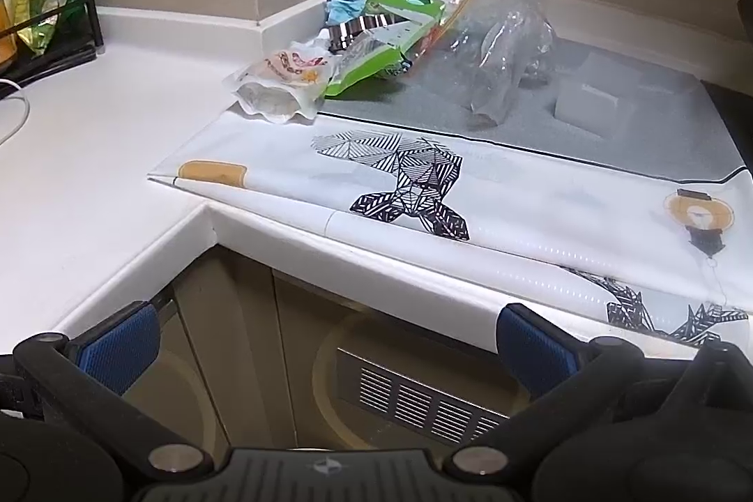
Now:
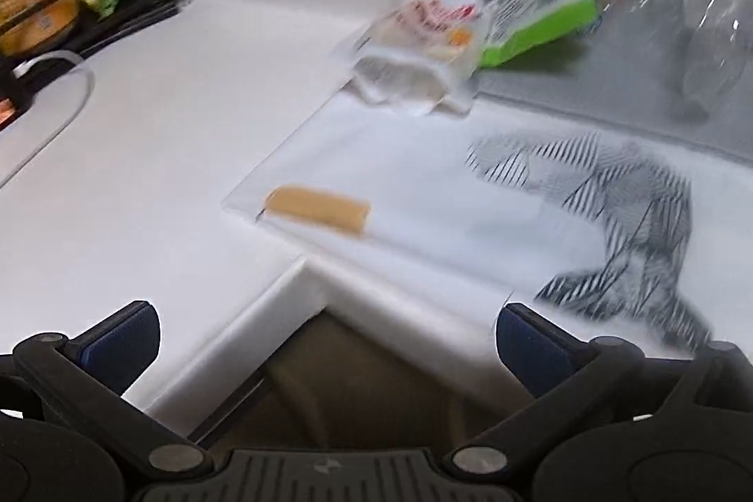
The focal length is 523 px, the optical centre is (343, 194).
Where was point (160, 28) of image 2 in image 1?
[81, 69]
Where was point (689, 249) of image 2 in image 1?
[454, 185]
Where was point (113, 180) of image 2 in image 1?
[59, 167]
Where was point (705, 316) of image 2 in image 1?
[464, 218]
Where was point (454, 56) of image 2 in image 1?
[306, 86]
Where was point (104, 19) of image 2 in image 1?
[36, 58]
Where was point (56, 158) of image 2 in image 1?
[7, 155]
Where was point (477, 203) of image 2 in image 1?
[316, 166]
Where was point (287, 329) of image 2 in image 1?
[192, 251]
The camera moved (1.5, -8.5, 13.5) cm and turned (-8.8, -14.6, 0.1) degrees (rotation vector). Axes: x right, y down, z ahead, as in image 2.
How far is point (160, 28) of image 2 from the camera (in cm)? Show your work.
In image 1: (81, 69)
Lens distortion: too large to triangulate
Estimated depth ≈ 53.2 cm
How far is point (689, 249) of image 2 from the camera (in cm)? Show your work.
In image 1: (454, 185)
Lens distortion: too large to triangulate
Estimated depth ≈ 19.9 cm
